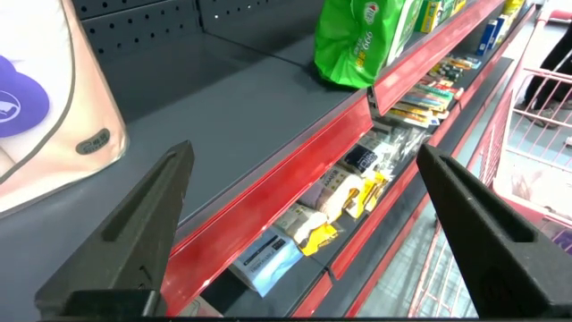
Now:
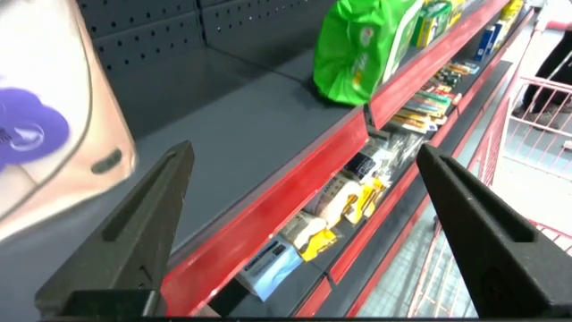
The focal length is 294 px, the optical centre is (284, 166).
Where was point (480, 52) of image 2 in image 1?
[482, 47]
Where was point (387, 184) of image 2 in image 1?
[389, 178]
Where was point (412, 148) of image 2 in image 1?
[414, 143]
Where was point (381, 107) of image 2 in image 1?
[385, 91]
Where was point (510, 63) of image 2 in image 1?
[511, 60]
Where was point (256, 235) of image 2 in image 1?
[254, 221]
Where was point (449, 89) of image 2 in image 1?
[450, 84]
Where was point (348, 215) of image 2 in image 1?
[349, 209]
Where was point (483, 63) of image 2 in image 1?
[484, 58]
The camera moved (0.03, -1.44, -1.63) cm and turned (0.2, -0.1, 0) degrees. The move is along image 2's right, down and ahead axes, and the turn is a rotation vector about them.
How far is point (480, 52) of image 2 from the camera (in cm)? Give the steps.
Match in image 1: (482, 47)
Lens distortion: small
With the camera's turn undone = (482, 47) rotated by (-0.2, 0.1, 0) degrees = (482, 48)
Shift in y = 48 - 52 = -4 px, too small to triangulate
Estimated depth: about 135.4 cm
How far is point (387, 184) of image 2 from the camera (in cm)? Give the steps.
Match in image 1: (389, 178)
Lens distortion: small
With the camera's turn undone = (389, 178) rotated by (-0.2, 0.1, 0) degrees = (390, 179)
Shift in y = 179 - 184 = -5 px, too small to triangulate
Estimated depth: about 75.9 cm
